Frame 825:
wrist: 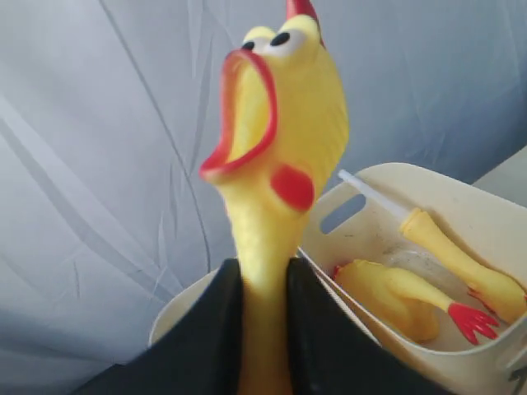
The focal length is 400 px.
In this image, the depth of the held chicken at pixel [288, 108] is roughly 11.4 centimetres.
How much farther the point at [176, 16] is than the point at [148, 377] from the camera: 43.3 centimetres.
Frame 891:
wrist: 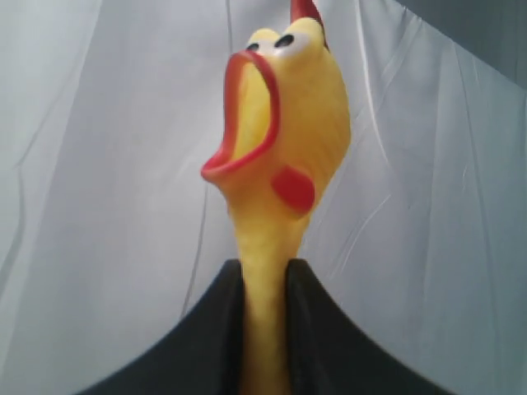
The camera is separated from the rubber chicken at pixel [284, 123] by 11.2 centimetres.
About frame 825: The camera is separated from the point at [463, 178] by 80.8 centimetres.
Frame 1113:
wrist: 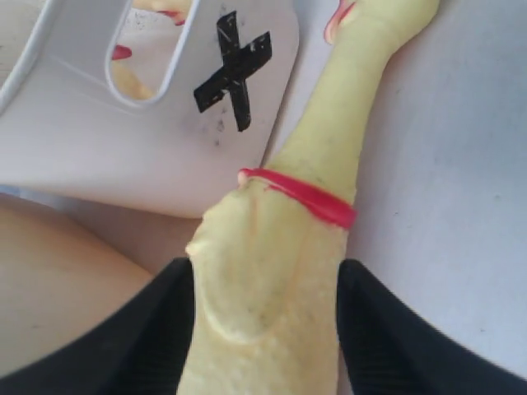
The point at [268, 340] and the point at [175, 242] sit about 13.9 centimetres from each other.
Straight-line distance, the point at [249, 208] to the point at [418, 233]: 8.5 centimetres.
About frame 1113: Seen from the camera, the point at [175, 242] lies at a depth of 26.1 centimetres.
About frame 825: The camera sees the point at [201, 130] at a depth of 56.5 centimetres.
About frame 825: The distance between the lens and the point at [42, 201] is 52.4 centimetres.
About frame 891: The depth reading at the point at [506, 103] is 79.4 centimetres.
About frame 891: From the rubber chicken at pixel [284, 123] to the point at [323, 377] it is 6.8 centimetres.
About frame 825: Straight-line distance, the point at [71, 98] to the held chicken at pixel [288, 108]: 44.4 centimetres.
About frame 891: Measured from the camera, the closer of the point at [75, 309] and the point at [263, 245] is the point at [263, 245].
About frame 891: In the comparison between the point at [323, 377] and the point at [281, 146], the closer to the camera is the point at [323, 377].
